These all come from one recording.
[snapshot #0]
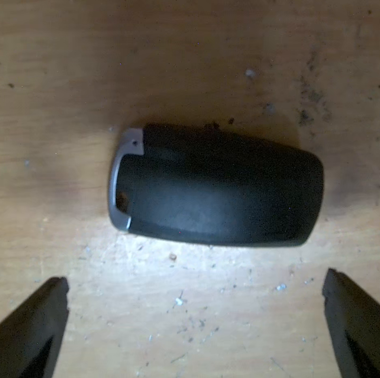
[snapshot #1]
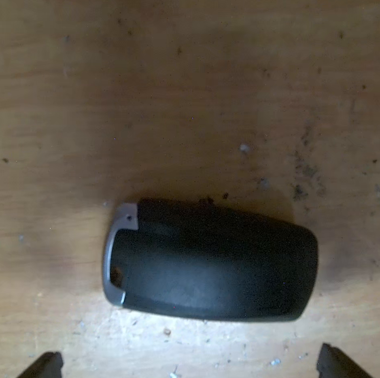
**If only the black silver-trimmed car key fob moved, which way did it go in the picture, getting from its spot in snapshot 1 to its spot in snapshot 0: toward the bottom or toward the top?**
Toward the top

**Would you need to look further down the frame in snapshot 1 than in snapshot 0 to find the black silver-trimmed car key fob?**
Yes

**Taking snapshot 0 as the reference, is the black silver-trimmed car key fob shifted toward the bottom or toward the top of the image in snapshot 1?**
Toward the bottom

